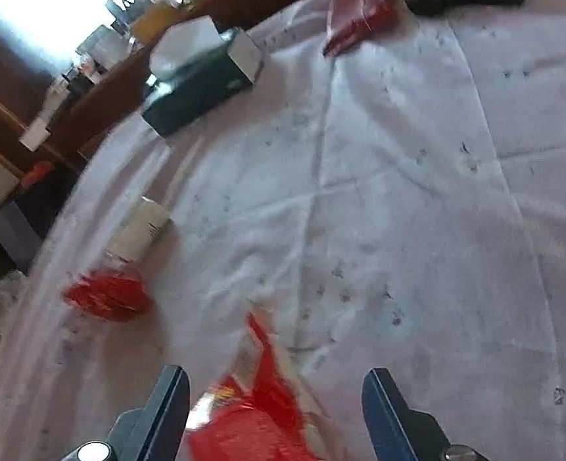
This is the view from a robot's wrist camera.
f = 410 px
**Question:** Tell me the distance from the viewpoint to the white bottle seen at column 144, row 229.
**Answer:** 33.2 centimetres

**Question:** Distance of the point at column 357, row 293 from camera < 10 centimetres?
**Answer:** no

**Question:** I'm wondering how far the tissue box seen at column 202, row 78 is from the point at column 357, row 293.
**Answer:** 34.5 centimetres

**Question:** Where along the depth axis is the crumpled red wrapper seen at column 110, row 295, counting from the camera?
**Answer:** 25.9 centimetres

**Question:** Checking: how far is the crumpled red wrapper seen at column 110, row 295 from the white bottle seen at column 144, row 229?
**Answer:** 8.6 centimetres

